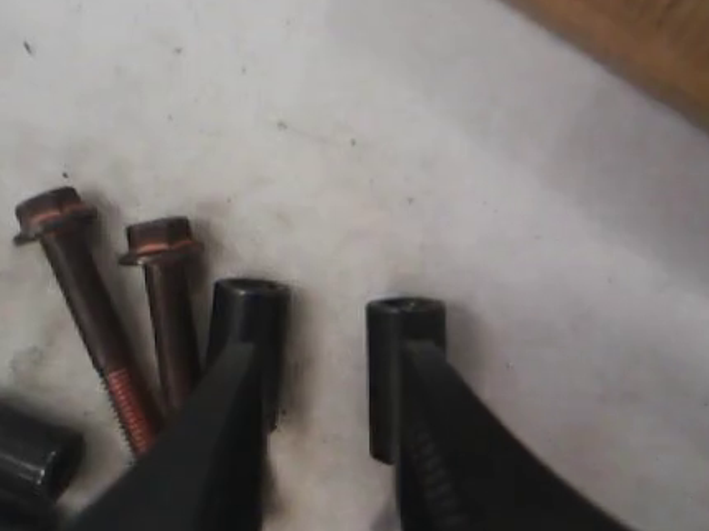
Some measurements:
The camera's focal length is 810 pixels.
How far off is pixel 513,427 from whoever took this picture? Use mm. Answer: 189mm
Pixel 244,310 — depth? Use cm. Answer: 18.4cm
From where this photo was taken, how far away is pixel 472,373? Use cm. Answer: 19.0cm
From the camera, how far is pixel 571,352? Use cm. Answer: 18.5cm
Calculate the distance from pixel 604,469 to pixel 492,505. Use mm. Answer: 116mm
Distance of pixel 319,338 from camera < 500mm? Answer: Yes
